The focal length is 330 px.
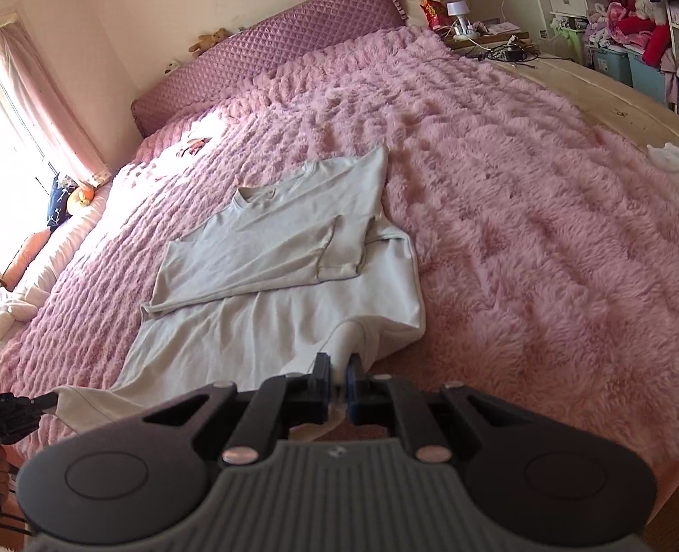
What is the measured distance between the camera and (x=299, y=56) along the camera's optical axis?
1725 millimetres

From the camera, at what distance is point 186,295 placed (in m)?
0.507

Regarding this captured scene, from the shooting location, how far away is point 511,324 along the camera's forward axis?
24.5cm

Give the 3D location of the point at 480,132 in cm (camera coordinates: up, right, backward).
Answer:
(24.2, 23.6, -48.1)

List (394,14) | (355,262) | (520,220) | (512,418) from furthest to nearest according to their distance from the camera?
(394,14) > (355,262) > (520,220) > (512,418)

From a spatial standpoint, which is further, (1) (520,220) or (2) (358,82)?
(2) (358,82)

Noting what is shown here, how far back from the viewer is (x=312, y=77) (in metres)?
1.511

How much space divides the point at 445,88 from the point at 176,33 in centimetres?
224.7

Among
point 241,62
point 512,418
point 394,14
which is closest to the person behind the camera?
point 512,418

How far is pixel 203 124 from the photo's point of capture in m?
1.664

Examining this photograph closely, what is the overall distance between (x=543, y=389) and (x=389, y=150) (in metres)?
0.489

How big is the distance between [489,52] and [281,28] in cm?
131.0

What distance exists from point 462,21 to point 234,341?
164.7 centimetres

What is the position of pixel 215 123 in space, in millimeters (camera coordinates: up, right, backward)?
(869, -704, -1634)

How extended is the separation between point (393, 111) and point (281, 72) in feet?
4.303

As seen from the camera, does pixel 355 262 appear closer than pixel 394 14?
Yes

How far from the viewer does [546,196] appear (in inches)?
12.45

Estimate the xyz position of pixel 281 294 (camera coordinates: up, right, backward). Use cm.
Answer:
(-2.3, -7.5, -41.7)

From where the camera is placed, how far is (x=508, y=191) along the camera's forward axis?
354 millimetres

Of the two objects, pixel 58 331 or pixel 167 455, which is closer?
pixel 167 455

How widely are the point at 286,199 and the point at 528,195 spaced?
1.368 feet

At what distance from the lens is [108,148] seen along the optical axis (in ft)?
5.485

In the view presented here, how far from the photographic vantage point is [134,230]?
0.965 meters
